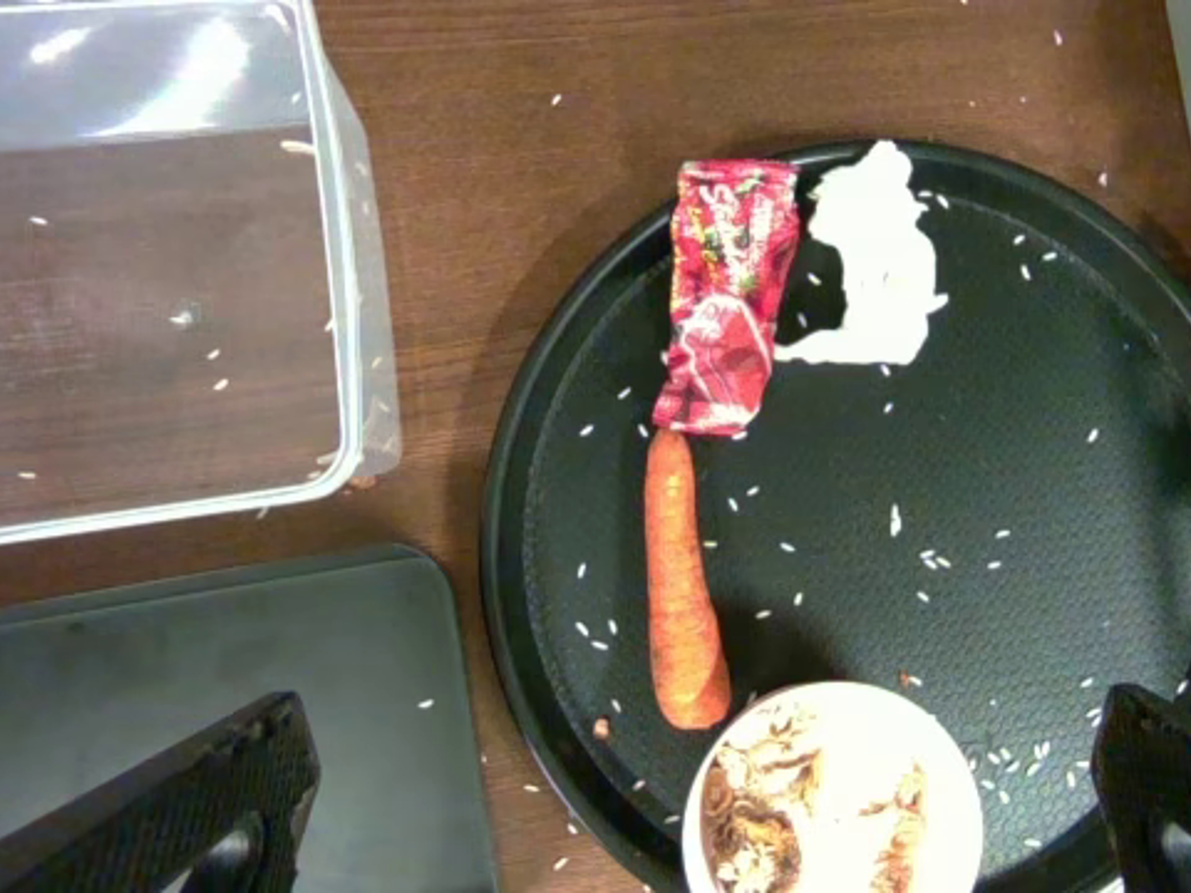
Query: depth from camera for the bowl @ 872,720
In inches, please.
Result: It's about 13.6 inches away.
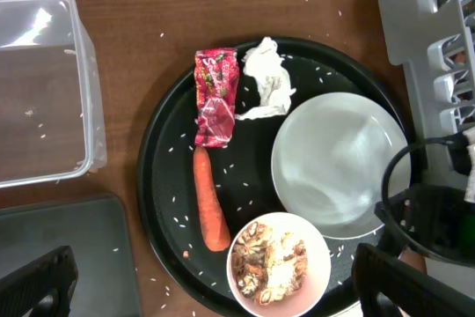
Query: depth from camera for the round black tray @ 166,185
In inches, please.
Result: It's about 14.2 inches away.
